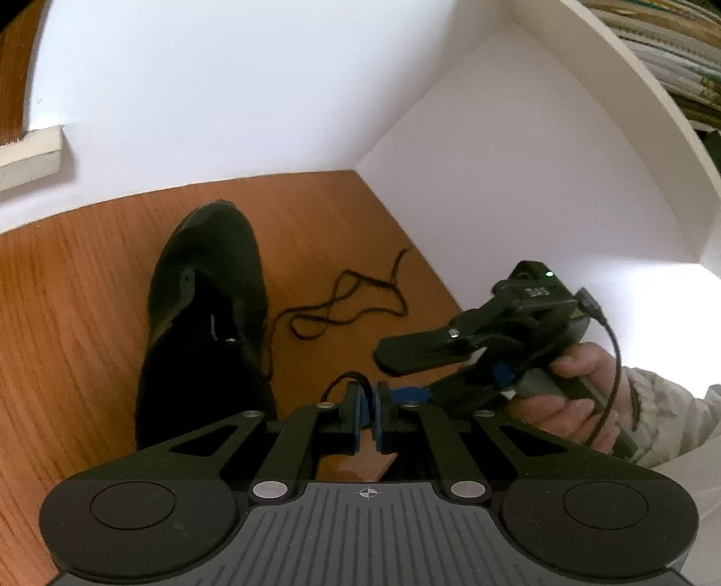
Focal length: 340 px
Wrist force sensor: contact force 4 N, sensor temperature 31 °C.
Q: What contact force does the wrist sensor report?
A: 4 N
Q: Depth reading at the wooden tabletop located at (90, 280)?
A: Approx. 22.9 centimeters
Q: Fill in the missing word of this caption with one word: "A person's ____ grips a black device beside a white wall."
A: hand
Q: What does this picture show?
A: A gripper's camera looks down at a dark shoe and a loose black cord on a brown wood-grain surface, while a person's hand holds a black device at the right.
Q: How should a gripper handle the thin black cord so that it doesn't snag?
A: Lift it slowly and gently
